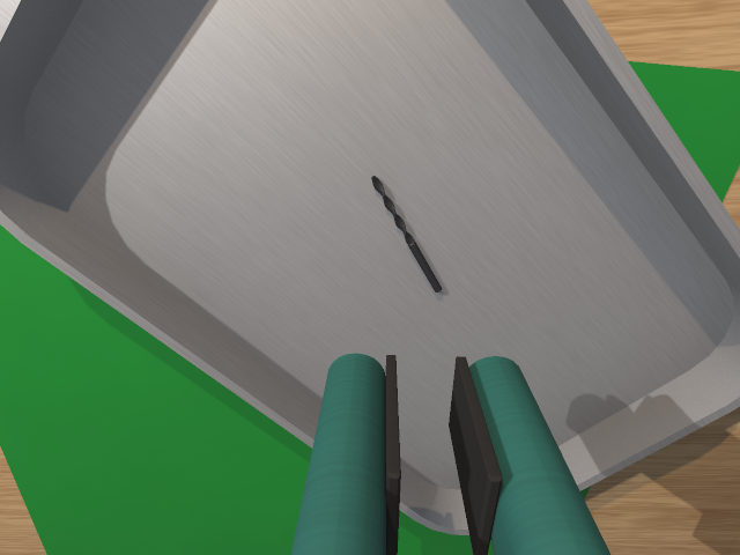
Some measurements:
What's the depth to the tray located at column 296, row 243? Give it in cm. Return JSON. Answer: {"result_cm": 15.7}
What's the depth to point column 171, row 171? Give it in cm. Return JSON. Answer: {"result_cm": 14.6}
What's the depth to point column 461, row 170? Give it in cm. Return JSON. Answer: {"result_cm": 14.3}
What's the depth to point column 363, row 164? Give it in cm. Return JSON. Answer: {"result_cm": 14.3}
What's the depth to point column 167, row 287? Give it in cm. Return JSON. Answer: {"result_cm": 16.7}
